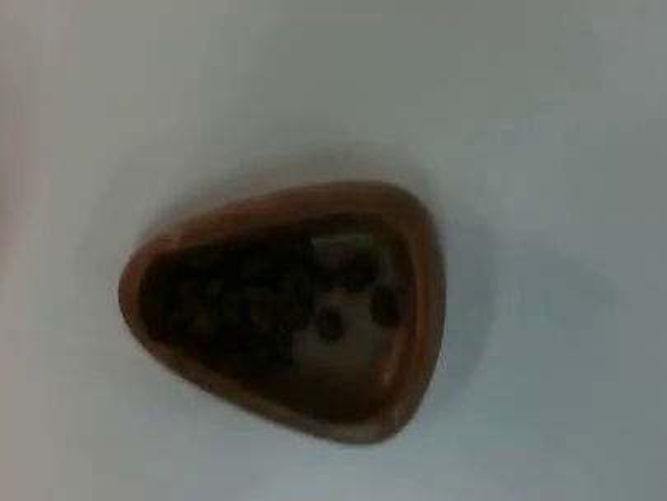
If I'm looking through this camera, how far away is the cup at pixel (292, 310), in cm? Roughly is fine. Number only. 31
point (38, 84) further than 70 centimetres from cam no
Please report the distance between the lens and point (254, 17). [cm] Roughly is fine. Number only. 31
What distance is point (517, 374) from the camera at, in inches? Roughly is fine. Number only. 12
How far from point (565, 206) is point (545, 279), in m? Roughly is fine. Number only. 0.02
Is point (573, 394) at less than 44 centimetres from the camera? yes
